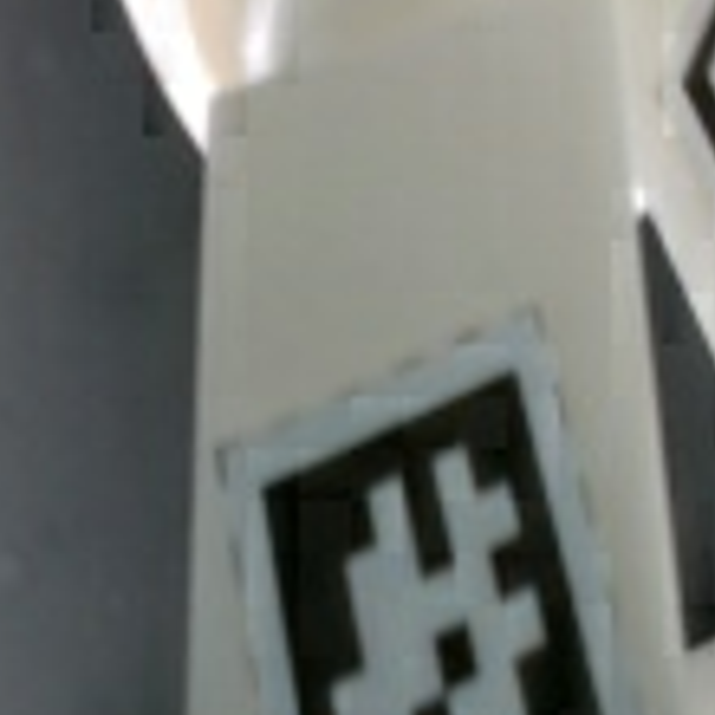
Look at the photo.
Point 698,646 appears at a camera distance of 24.6 centimetres.
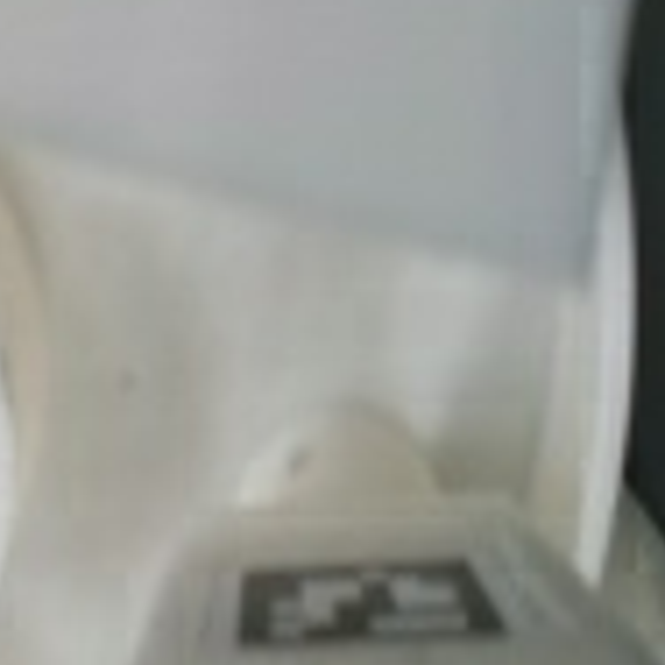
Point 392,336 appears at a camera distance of 13.9 centimetres.
